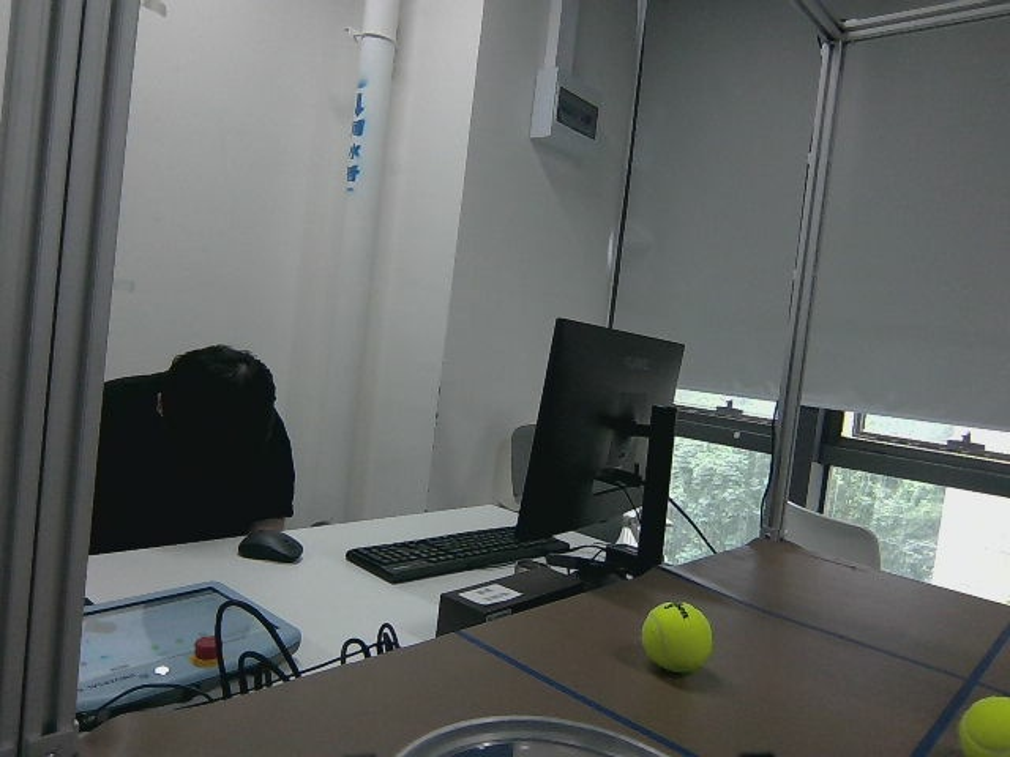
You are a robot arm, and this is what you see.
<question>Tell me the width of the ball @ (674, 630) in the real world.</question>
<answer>6.6 cm.</answer>
